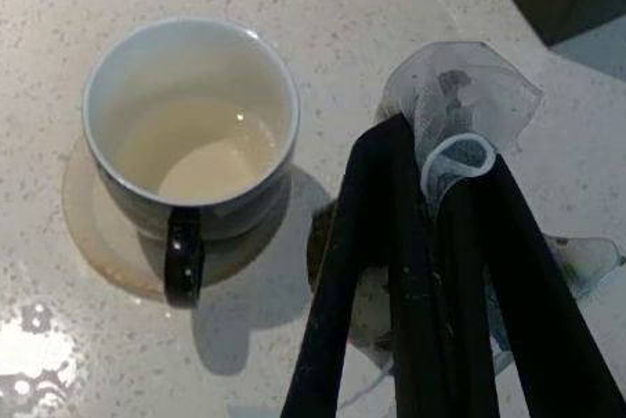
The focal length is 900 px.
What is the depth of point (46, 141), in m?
0.465
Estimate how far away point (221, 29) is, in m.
0.390
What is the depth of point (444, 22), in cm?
51.9
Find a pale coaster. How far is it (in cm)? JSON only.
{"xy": [120, 252], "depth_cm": 44.3}
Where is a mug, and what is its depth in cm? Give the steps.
Position in the image: (188, 97)
Opposite edges: (110, 197), (296, 95)
Apparent size = √((296 − 110)² + (197 − 95)²) = 212 px
Real size ≈ 8.8 cm
Depth = focal length × real size / apparent size = 900 × 8.8 / 212 = 37.4 cm
